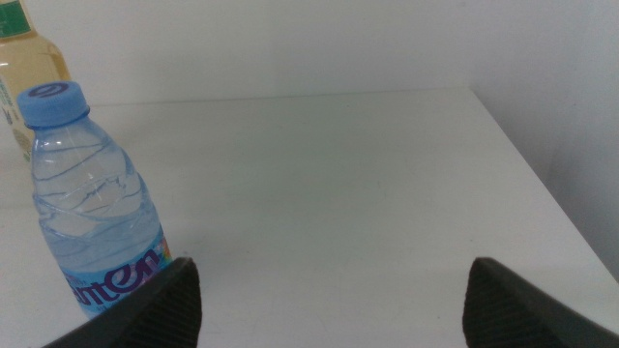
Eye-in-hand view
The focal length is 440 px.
Q: Give the 3D distance separating the spot at pixel <332, 234> and the spot at pixel <290, 283>. Use centimeters. Just the number.
A: 6.4
Q: The spot at pixel <556, 42> is how far from the camera? Use centimeters. Just the number.
A: 57.6
Q: Estimate the camera's range to the spot at pixel <501, 259>. Use centimeters. Just the number.
A: 33.5
Q: Need depth of the spot at pixel <248, 28> from the camera. Use centimeters. Just the number.
A: 57.1
Q: What's the distance to the spot at pixel <143, 35> from the camera position? Use centimeters. Just the number.
A: 57.8
Q: How much distance separates the camera from the spot at pixel <332, 234>? Use centimeters. Just the number.
A: 37.1
Q: Answer this for the image: the spot at pixel <290, 283> closer to the camera than the spot at pixel <285, 89>? True or false?
A: true
